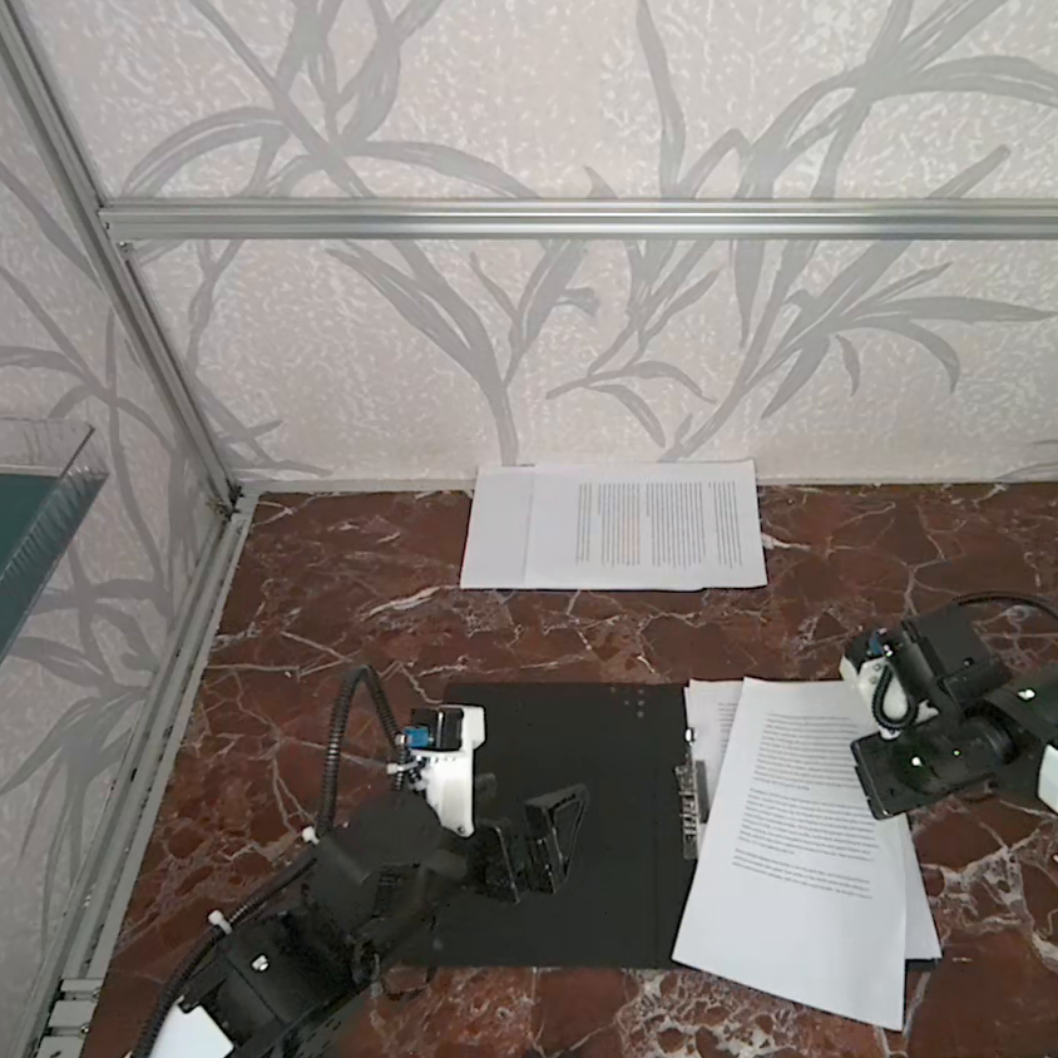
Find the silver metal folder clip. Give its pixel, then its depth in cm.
(688, 776), 96.0 cm
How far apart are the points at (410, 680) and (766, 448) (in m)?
0.557
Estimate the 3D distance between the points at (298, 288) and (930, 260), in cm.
71.3
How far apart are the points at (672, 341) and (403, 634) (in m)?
0.477
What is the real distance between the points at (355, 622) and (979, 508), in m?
0.816
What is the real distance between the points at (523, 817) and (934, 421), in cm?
82.1
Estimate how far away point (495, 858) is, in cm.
65.8
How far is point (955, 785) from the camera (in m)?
0.691
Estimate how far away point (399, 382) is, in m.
1.151
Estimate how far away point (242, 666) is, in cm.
105.7
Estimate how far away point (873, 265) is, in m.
1.038
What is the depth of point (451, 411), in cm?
118.7
